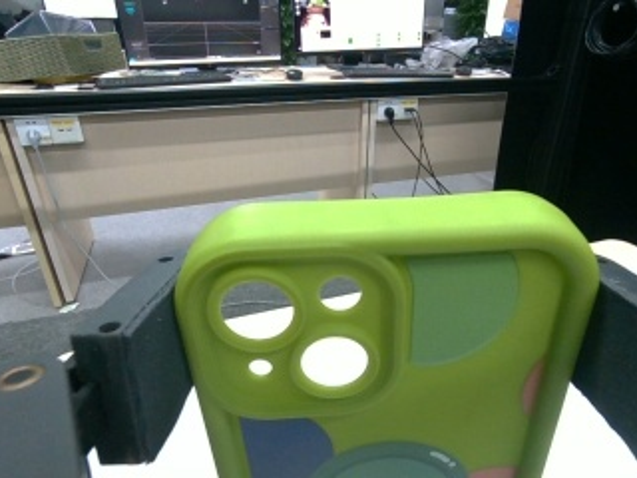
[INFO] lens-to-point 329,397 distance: 8 cm
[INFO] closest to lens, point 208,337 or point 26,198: point 208,337
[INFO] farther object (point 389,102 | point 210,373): point 389,102
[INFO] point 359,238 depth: 7 cm
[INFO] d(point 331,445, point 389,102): 172 cm
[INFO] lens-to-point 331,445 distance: 9 cm
